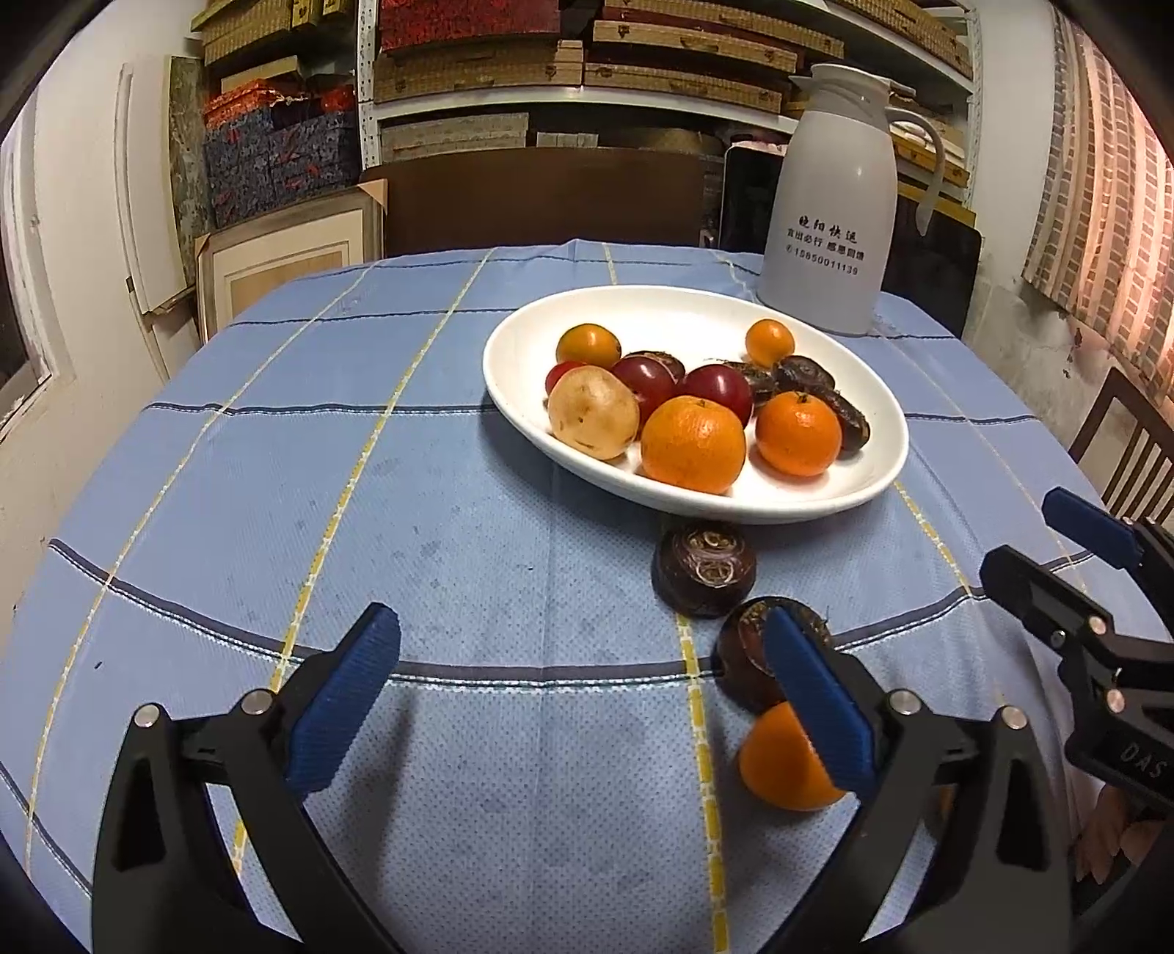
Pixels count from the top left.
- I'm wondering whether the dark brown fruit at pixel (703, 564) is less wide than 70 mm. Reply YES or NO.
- YES
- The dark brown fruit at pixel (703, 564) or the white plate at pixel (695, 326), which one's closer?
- The dark brown fruit
